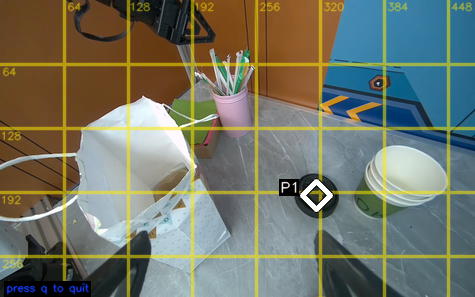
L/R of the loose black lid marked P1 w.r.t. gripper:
right
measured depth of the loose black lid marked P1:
36.5 centimeters
